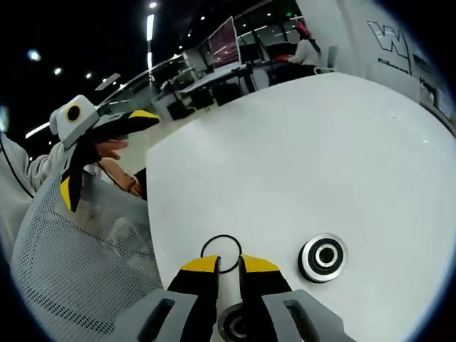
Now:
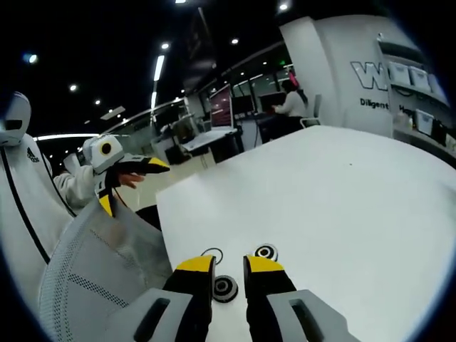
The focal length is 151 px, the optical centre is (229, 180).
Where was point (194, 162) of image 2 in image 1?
[198, 112]
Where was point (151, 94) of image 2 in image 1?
[146, 55]
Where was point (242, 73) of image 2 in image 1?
[244, 25]
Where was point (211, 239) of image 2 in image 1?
[219, 218]
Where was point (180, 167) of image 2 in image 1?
[183, 120]
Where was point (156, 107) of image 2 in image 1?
[153, 66]
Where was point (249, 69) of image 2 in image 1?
[252, 21]
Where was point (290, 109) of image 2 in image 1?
[302, 58]
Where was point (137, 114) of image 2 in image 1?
[135, 77]
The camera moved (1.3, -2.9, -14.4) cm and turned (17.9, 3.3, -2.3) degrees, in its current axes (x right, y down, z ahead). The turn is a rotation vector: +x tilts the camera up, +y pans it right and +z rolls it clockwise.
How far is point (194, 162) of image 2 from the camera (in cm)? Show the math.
In image 1: (198, 112)
Lens distortion: too large to triangulate
Depth by eye: about 345.0 cm
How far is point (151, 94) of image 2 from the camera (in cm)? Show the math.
In image 1: (146, 55)
Lens distortion: too large to triangulate
Depth by eye: about 365.7 cm
